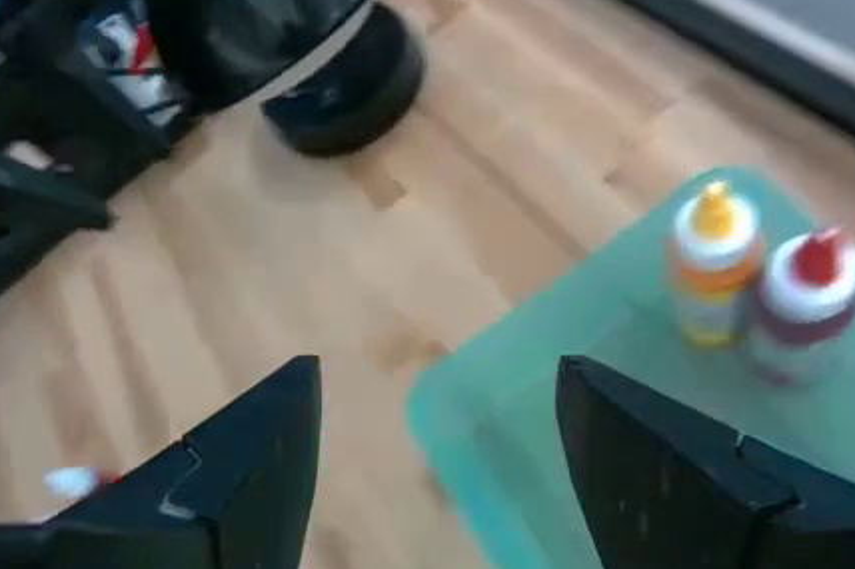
How far to the left or right of where the gripper is pointing is the red-capped food coloring bottle @ (804, 300) in centimetres?
12.8 cm right
In the direction the gripper is pointing, how far off is the red-capped food coloring bottle @ (804, 300) in centimetres?
around 10.7 cm
